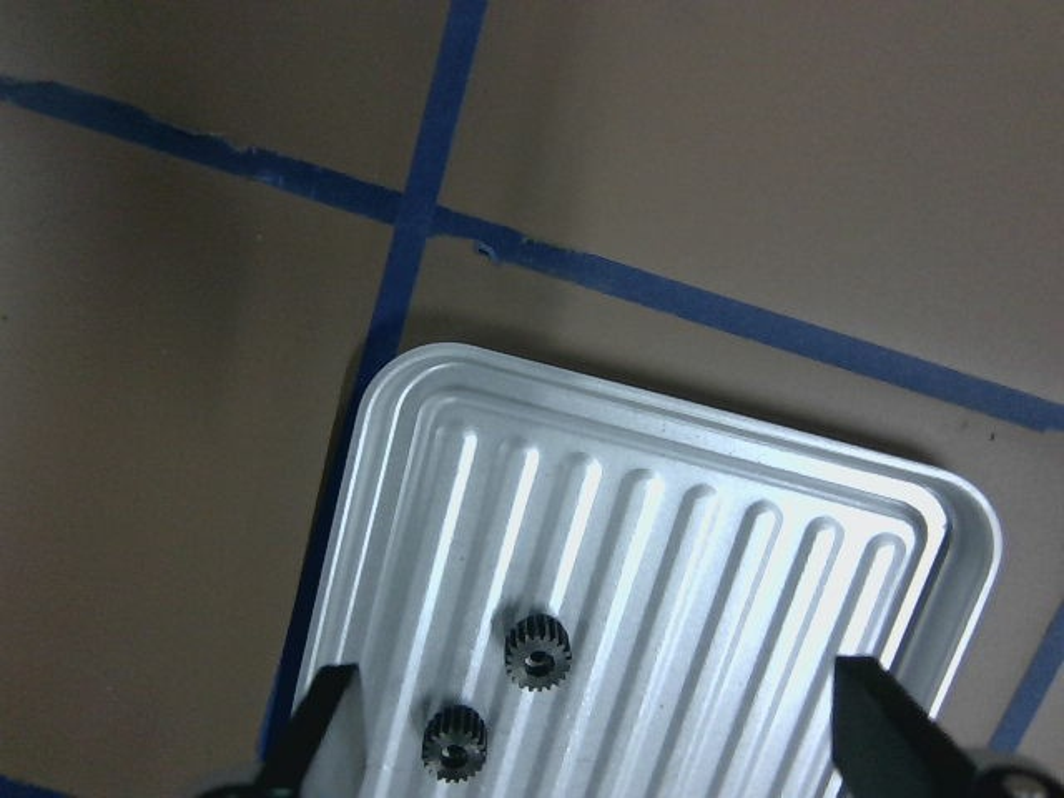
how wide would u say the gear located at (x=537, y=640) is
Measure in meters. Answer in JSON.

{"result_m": 0.021}

